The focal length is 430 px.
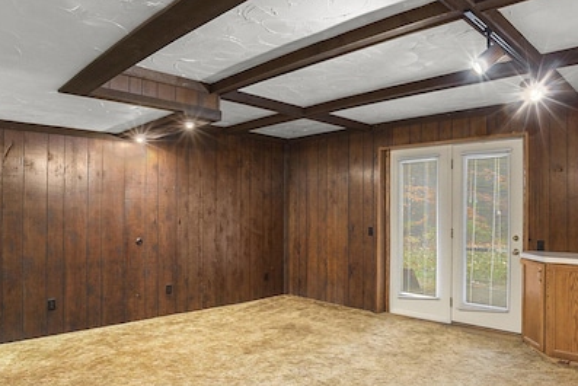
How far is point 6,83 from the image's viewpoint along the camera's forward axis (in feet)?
11.3

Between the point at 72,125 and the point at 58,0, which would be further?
the point at 72,125

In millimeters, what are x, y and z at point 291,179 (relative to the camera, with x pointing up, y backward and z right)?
(187, -6737, 65)

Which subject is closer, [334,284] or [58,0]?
[58,0]

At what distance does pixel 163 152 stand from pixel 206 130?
0.60 metres

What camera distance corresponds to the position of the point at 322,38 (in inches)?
107

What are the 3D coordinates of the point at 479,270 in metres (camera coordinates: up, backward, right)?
(-0.85, -4.55, 2.11)

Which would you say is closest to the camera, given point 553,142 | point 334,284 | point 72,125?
point 553,142

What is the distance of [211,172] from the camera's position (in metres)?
6.06

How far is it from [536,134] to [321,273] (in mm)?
3349

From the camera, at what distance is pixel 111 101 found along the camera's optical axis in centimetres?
359

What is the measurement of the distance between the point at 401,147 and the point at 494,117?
1.17m

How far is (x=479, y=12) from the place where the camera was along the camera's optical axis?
85.6 inches

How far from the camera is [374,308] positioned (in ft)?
17.8

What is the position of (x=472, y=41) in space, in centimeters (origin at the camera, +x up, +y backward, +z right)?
(94, -269, 116)

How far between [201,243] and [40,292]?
1.89 meters

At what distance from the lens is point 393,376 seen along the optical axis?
3279 millimetres

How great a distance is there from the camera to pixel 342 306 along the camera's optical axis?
19.0 ft

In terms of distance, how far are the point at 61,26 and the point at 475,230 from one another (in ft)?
13.4

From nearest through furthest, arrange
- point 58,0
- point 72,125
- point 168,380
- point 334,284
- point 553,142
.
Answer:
point 58,0 → point 168,380 → point 553,142 → point 72,125 → point 334,284

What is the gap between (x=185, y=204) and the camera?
583cm

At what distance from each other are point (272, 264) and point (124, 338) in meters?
2.56

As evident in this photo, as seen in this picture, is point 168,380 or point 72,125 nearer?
point 168,380
